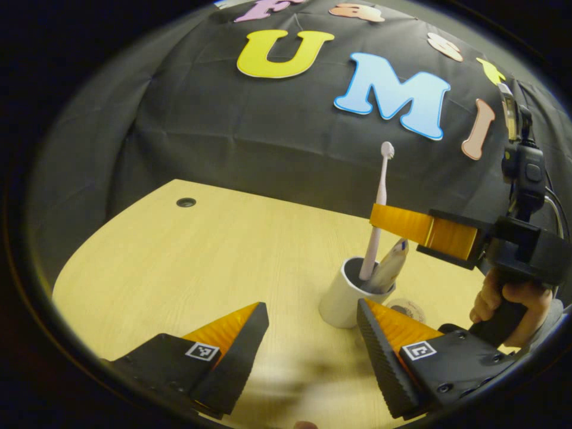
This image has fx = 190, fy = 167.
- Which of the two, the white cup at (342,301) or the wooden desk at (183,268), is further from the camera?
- Between the white cup at (342,301) and the wooden desk at (183,268), the greater distance from the camera belongs to the wooden desk.
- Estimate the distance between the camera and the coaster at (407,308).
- From the viewpoint of this photo, the coaster at (407,308) is 11.0 inches away.
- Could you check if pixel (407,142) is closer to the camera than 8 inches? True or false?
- False.
